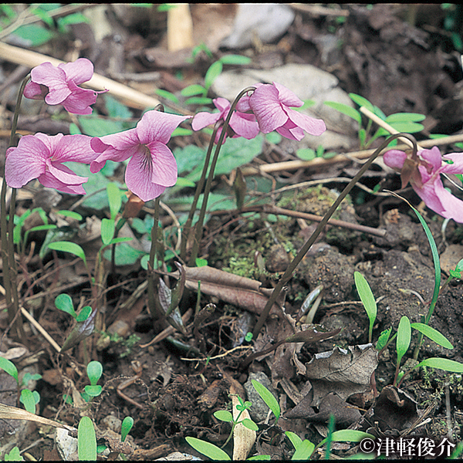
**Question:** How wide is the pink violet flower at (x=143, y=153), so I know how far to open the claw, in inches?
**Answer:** 0.8

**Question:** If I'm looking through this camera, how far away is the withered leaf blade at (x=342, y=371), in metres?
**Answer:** 0.180

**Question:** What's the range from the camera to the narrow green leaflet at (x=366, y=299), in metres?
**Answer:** 0.182

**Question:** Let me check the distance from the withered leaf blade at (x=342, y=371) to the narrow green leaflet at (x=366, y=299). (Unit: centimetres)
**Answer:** 2.2

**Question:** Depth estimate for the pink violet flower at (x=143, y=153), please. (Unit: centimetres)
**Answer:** 16.2

